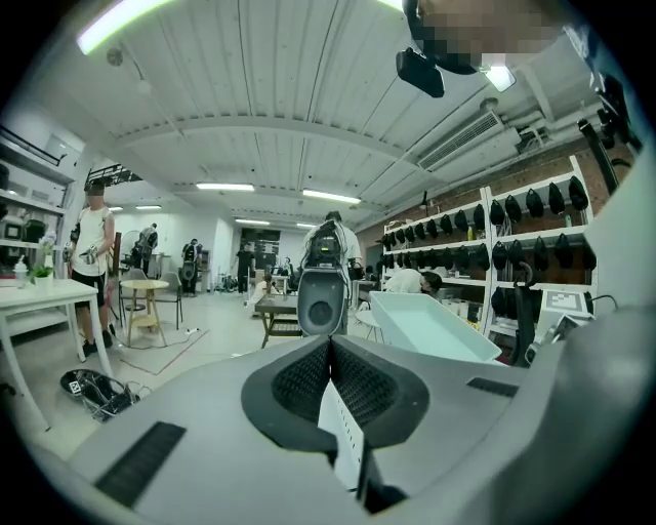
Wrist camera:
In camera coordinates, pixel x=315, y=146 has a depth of 2229 millimeters.
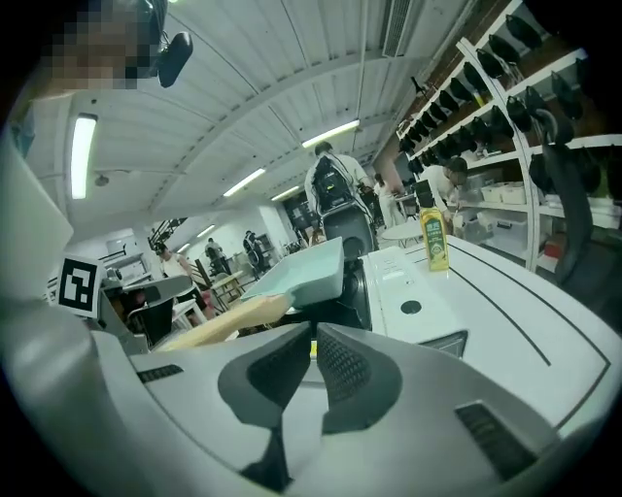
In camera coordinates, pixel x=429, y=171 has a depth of 1273 millimeters.
